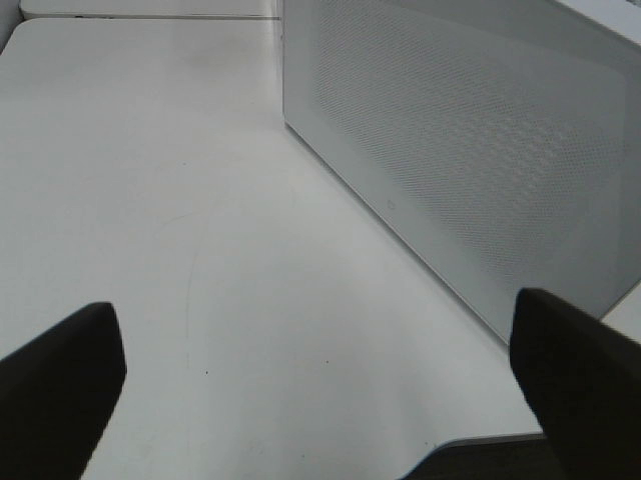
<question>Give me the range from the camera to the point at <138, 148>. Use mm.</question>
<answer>approx. 516 mm</answer>
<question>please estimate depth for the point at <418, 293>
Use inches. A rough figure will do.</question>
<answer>approx. 16 in</answer>
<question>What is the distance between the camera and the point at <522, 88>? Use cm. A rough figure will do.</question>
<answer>approx. 27 cm</answer>
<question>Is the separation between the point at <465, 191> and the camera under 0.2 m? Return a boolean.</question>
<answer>false</answer>
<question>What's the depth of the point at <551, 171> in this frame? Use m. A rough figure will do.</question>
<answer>approx. 0.28 m</answer>
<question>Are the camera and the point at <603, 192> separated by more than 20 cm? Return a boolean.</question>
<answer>true</answer>
